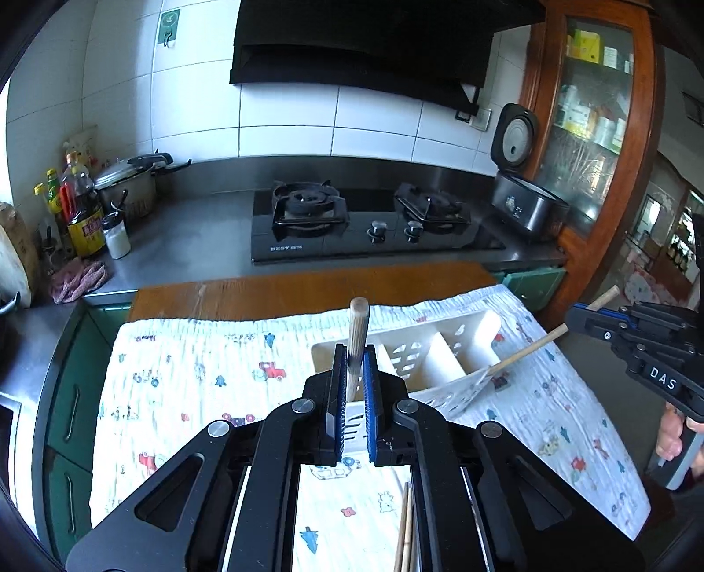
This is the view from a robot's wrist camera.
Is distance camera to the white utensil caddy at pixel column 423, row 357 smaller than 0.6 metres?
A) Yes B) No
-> A) Yes
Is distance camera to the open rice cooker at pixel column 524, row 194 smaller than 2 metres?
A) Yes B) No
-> A) Yes
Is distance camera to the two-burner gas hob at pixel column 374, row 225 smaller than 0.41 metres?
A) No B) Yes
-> A) No
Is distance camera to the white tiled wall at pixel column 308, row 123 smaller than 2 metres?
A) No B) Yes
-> B) Yes
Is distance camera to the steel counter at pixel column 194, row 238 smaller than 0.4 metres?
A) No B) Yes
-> A) No
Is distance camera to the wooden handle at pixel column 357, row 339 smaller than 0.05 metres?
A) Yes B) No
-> B) No
